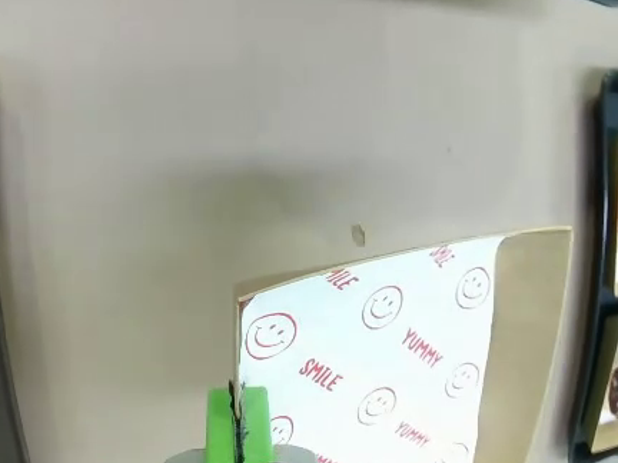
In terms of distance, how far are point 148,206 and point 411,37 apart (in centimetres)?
23.6

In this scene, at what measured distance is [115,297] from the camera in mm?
341

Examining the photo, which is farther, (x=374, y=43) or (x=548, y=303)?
(x=374, y=43)

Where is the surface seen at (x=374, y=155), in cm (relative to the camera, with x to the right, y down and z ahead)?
(4.9, -5.7, 38.1)

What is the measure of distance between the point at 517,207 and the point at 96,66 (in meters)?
0.349

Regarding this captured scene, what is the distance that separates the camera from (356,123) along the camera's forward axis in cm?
37.5

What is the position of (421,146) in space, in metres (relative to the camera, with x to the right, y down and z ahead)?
(0.087, -0.066, 0.391)

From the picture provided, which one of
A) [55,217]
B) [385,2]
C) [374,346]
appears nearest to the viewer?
[374,346]

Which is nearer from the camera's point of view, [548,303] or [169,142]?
[548,303]

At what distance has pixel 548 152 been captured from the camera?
425mm

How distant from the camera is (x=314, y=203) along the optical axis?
0.373m

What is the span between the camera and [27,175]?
31.5cm

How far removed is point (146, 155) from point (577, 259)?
388 mm

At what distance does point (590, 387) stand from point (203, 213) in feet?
1.300

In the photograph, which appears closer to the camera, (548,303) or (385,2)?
(548,303)

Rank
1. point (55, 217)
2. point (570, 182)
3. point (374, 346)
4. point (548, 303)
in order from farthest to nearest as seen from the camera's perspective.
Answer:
1. point (570, 182)
2. point (55, 217)
3. point (548, 303)
4. point (374, 346)

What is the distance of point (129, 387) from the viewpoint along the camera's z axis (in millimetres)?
350

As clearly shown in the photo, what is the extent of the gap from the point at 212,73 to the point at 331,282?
240 mm

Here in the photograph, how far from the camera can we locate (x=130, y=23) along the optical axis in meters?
0.324

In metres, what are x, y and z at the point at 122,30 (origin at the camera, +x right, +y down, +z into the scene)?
(-0.125, -0.140, 0.323)

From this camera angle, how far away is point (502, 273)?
186 millimetres

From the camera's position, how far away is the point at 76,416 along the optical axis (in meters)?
0.341

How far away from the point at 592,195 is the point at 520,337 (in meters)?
0.326
